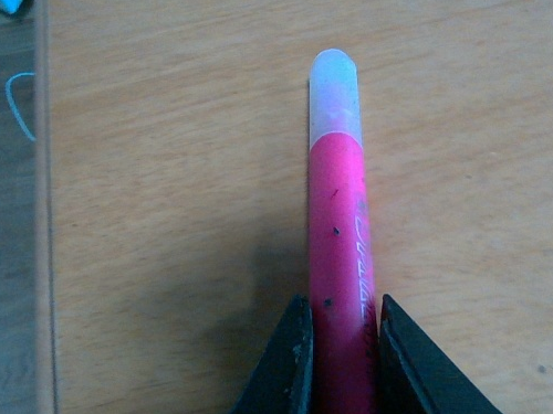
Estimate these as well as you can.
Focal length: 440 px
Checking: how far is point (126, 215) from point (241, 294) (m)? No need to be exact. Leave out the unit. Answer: 0.04
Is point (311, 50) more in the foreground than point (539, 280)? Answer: Nope.
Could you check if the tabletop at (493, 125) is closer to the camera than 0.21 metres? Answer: Yep.
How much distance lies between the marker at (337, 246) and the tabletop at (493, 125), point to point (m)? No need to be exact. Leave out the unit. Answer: 0.08
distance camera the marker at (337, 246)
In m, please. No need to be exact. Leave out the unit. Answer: 0.10
